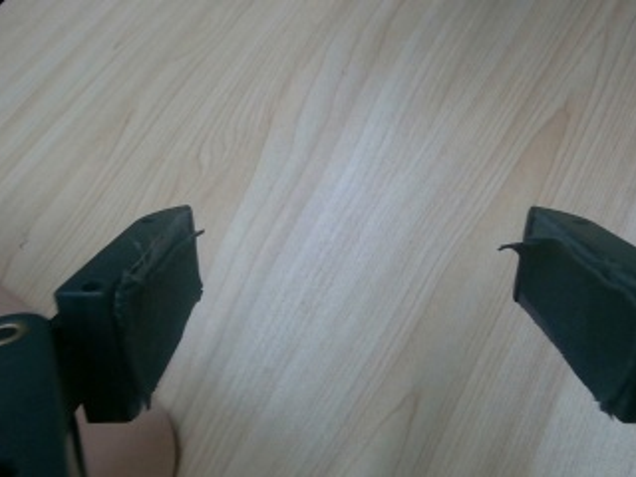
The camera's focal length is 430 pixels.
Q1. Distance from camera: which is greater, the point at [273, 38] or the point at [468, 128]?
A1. the point at [273, 38]

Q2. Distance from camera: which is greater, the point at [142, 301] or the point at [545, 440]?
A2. the point at [545, 440]

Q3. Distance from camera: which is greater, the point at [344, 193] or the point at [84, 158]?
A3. the point at [84, 158]

